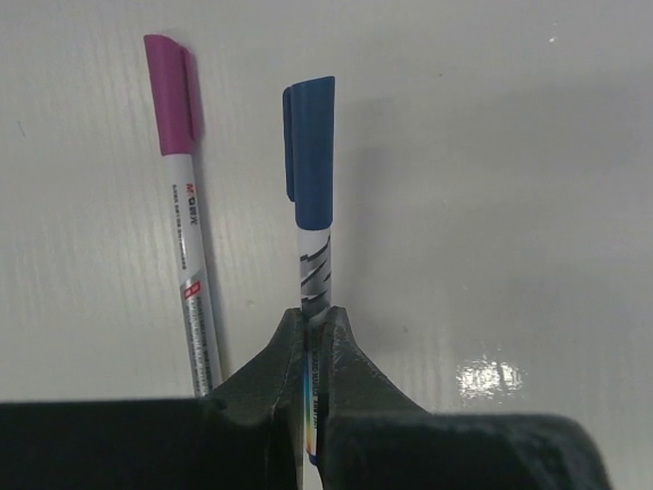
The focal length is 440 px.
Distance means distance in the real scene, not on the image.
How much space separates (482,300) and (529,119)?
7.0 centimetres

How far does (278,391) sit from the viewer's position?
0.272 feet

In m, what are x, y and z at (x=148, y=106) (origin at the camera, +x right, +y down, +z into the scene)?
(-0.066, -0.052, 0.167)

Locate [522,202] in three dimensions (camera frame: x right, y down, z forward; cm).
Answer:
(7.4, -1.6, 16.5)

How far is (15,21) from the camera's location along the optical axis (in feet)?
0.545

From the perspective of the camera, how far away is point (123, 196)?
6.71 inches

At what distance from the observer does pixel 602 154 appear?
16.1 cm

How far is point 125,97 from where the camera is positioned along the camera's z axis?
0.167 metres

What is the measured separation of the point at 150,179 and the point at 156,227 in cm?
1.8

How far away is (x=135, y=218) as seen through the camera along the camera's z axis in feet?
0.561

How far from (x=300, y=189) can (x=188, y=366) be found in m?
0.094

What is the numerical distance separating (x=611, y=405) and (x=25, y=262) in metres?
0.237

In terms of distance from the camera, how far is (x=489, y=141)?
6.41 inches

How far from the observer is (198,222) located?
6.54 inches
